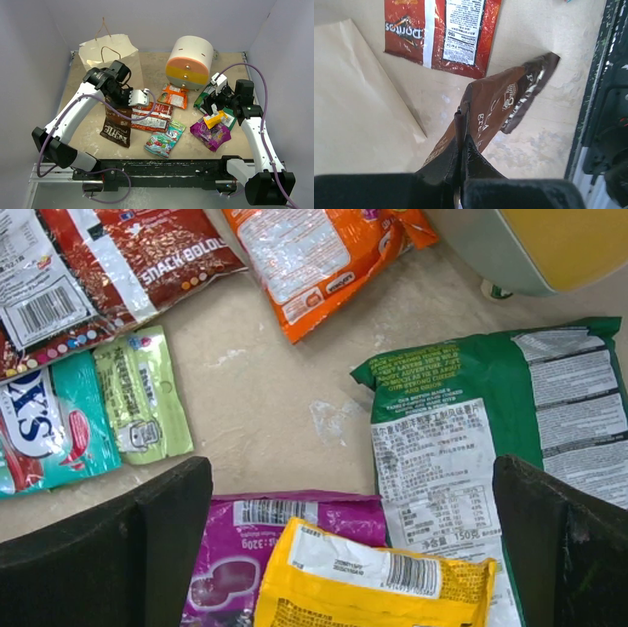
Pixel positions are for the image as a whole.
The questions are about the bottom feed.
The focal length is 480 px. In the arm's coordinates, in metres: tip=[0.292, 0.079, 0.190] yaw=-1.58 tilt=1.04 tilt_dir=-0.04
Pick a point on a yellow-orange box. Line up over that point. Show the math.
Yellow-orange box: pixel (371, 601)
Going straight down, the gripper lands at: (340, 474)
Offset right in the picture ≈ 0.015 m
Offset up in the picture ≈ -0.067 m
Picture right, in the arm's axes = (cos(yaw), sin(yaw)) = (cos(-1.58), sin(-1.58)) = (-0.009, -1.000)
Picture up, in the arm's axes = (-sin(yaw), cos(yaw)) = (1.000, -0.009)
Move = offset right × picture right + offset up × picture up = 0.015 × (-0.009, -1.000) + (-0.067) × (1.000, -0.009) = (-0.067, -0.014) m
New position = tip + move = (0.292, 0.079) + (-0.067, -0.014) = (0.225, 0.065) m
Distance to move = √((-0.067)² + (-0.014)²) = 0.068 m
Lined up before the move (within 0.02 m)? 0.068 ≥ 0.02, so no
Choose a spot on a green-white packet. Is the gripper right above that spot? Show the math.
Green-white packet: pixel (442, 462)
Going straight down, the gripper lands at: (340, 474)
Offset right in the picture ≈ 0.065 m
Offset up in the picture ≈ 0.007 m
Picture right, in the arm's axes = (cos(yaw), sin(yaw)) = (cos(-1.58), sin(-1.58)) = (-0.009, -1.000)
Picture up, in the arm's axes = (-sin(yaw), cos(yaw)) = (1.000, -0.009)
Move = offset right × picture right + offset up × picture up = 0.065 × (-0.009, -1.000) + 0.007 × (1.000, -0.009) = (0.006, -0.065) m
New position = tip + move = (0.292, 0.079) + (0.006, -0.065) = (0.298, 0.014) m
Distance to move = √(0.006² + (-0.065)²) = 0.065 m
Lined up (within 0.02 m)? 0.065 ≥ 0.02, so no
